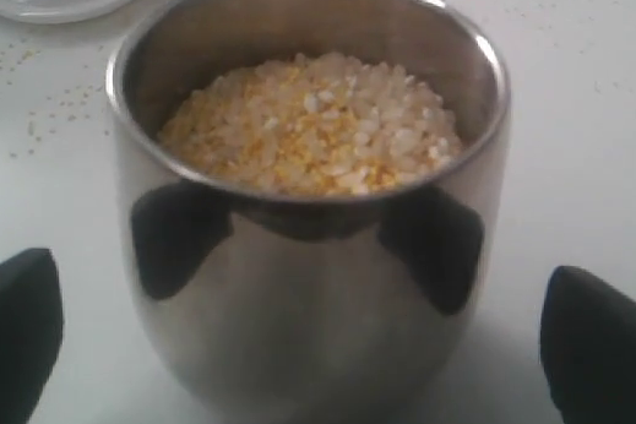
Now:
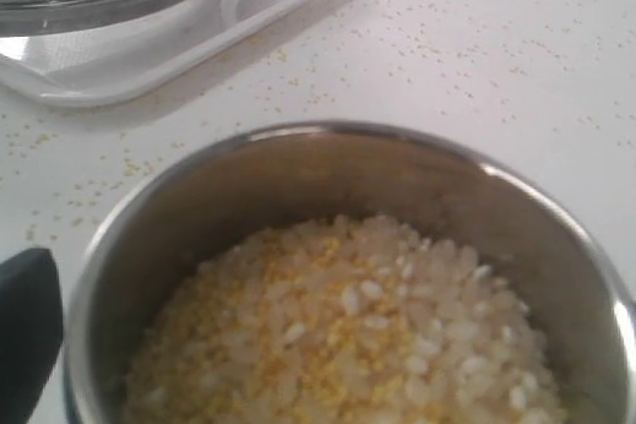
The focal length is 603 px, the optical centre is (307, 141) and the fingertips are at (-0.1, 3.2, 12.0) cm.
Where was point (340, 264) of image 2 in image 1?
[301, 82]
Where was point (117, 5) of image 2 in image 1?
out of view
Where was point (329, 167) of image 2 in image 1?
[288, 15]
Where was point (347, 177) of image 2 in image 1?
[303, 25]
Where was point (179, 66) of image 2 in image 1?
out of view
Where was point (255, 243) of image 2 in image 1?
[234, 75]
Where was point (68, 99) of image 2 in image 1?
[46, 17]
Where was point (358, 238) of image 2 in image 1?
[314, 66]
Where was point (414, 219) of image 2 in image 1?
[358, 54]
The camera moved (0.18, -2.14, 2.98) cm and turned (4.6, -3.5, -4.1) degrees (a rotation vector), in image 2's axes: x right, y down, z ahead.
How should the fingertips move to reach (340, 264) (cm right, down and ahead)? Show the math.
In image 1: (301, 82)
Lens distortion: small
Without the rotation = (301, 82) rotated by (-4.6, 3.5, 4.1) degrees = (340, 132)
Shift in y = 132 - 264 = -132 px
Pixels from centre = 132 - 141 = -9 px
Depth = (focal length · move down - pixels from centre · move ahead) / shift = (603 · (-2.14) - (-9) · 2.98) / (-132) = (-1290.42 - (-26.82)) / (-132) = -1263.6 / (-132) = 9.6 cm
Right of the camera = (x - centre x) · depth / focal length = (340 - 307) · 9.6 / 603 = 0.5 cm
Down from the camera = (y - centre y) · depth / focal length = (264 - 141) · 9.6 / 603 = 2.0 cm
From the fingertips = (right, down, depth) - fingertips = (0.5, 2.0, 9.6) - (-0.1, 3.2, 12.0) = (0.6, -1.2, -2.4) cm
If I closed now, would that point be between the fingertips? no
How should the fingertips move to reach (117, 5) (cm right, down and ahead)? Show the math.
In image 1: out of view, so can't triangulate
Depth by eye ≈ 27.4 cm
Right of the camera = (x - centre x) · depth / focal length = (117 - 307) · 27.4 / 603 = -8.6 cm
Down from the camera = (y - centre y) · depth / focal length = (5 - 141) · 27.4 / 603 = -6.2 cm
From the fingertips = (right, down, depth) - fingertips = (-8.6, -6.2, 27.4) - (-0.1, 3.2, 12.0) = (-8.5, -9.4, 15.4) cm
If I closed now, would that point be between the fingertips? no
